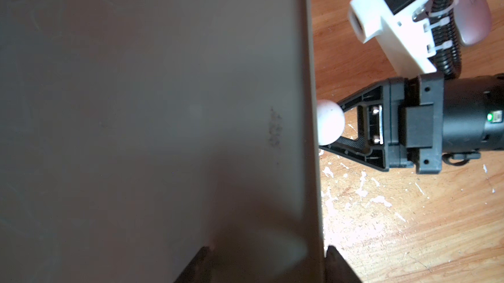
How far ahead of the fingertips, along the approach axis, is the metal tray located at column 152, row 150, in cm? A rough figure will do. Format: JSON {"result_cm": 3}
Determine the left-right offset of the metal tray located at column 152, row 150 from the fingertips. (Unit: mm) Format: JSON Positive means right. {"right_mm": -62}
